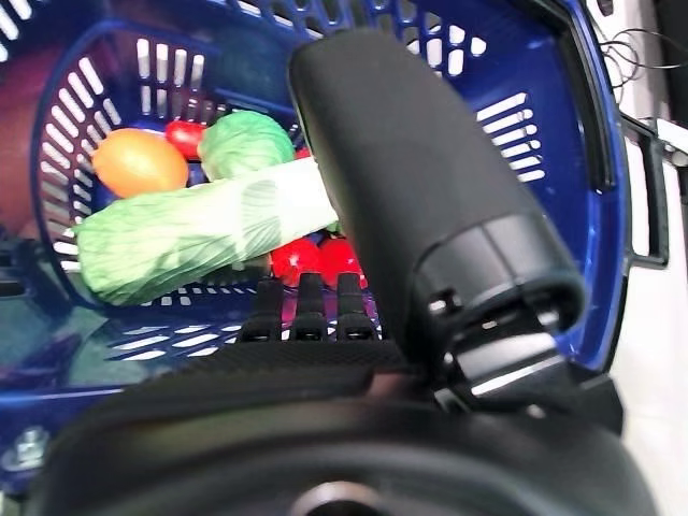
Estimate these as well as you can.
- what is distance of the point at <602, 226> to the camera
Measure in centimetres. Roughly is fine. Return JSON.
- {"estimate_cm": 26}
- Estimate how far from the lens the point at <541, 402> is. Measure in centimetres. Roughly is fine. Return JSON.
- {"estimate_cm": 5}
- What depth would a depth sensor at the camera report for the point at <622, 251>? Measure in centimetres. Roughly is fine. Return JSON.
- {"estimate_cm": 25}
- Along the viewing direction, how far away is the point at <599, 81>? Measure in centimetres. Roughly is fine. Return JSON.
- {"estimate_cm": 26}
